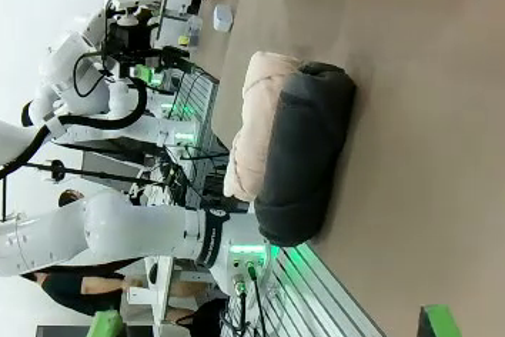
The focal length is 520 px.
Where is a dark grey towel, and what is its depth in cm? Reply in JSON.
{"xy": [315, 99], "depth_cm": 53.4}
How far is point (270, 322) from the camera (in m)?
1.05
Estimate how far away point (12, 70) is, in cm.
451.2
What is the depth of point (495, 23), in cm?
36.9
